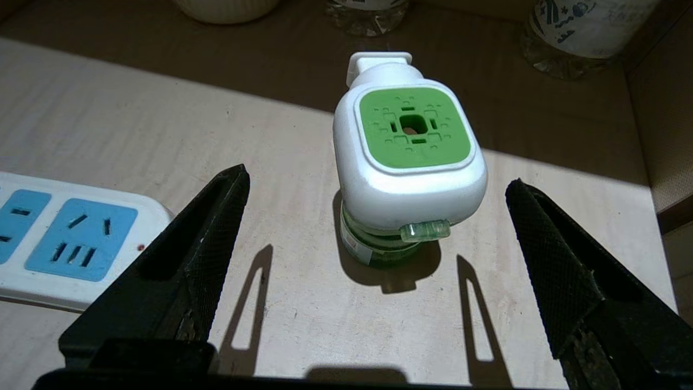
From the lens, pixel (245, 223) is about 19 cm away.
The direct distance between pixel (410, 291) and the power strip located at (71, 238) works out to 15 cm.
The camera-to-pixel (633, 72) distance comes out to 26 cm.
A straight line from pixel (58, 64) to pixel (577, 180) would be 36 cm long.
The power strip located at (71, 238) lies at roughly 15 cm from the camera.
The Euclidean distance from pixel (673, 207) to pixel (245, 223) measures 24 cm.
